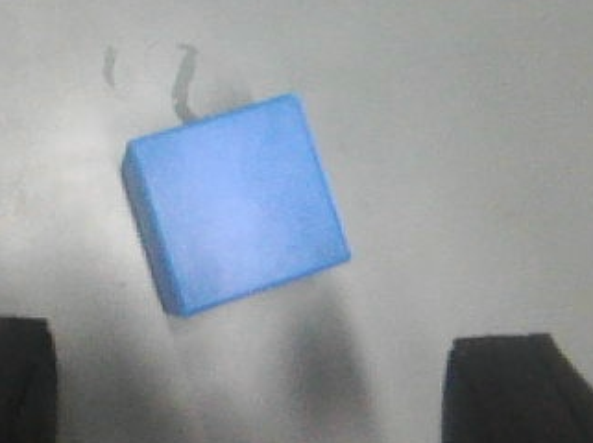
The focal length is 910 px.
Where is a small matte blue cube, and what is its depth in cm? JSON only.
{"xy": [228, 189], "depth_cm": 17.7}
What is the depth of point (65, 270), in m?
0.206
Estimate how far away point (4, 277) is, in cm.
20.4
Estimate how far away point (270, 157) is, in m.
0.180
